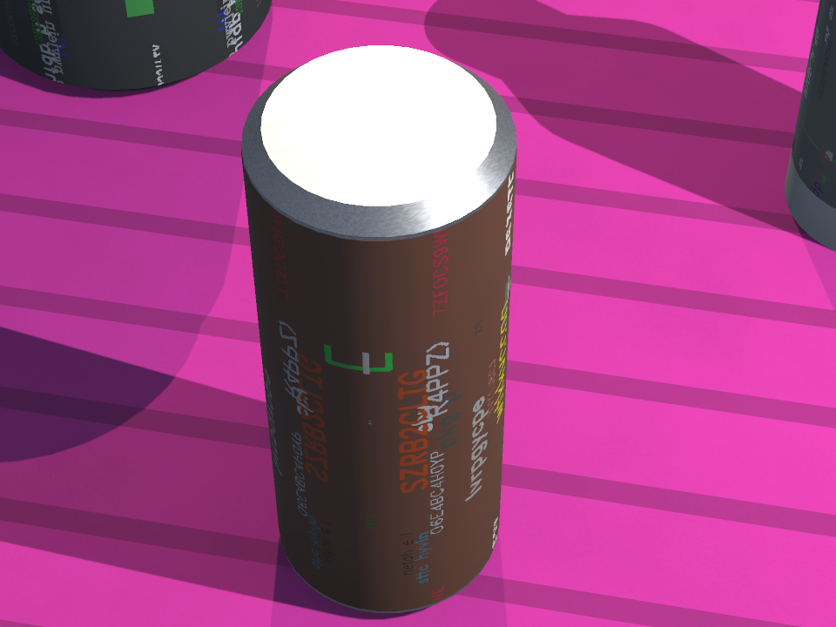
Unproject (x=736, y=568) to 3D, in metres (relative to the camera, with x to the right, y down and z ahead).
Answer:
(0.076, 0.061, 0.461)

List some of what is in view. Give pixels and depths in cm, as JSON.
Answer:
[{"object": "can", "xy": [383, 318], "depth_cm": 37.1}]

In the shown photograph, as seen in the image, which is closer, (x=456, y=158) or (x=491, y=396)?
(x=456, y=158)

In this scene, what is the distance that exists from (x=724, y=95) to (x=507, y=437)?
0.476 feet

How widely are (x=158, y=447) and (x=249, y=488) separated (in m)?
0.03

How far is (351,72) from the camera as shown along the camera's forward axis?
0.38m

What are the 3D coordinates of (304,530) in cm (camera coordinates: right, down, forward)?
(-2.6, 4.9, 43.7)

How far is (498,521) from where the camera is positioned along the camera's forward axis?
459 millimetres

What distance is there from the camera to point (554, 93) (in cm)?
57.3

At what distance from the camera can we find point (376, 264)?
1.180 feet

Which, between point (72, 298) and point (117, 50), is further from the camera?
point (117, 50)

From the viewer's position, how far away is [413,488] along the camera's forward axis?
1.355ft

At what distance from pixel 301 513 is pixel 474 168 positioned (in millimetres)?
108

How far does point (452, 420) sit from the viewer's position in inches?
15.79

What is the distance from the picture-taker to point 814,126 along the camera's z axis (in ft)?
1.68

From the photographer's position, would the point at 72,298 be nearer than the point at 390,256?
No

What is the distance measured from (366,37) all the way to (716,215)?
125 mm

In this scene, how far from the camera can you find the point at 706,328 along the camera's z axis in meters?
0.51
